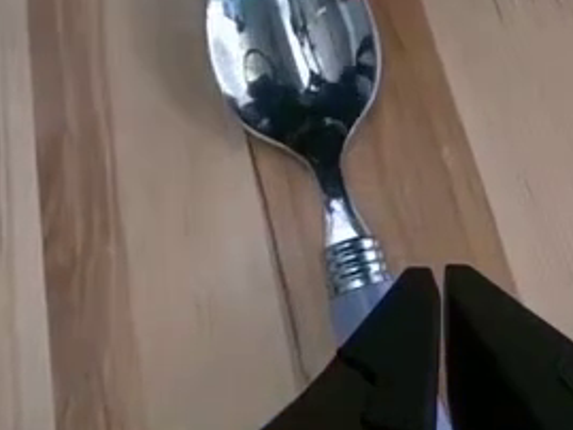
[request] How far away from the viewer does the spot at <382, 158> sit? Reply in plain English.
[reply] Depth: 14.0cm.
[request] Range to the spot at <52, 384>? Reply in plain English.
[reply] 13.7cm or so.
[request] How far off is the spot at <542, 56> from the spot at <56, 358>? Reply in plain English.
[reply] Just about 11.5cm.
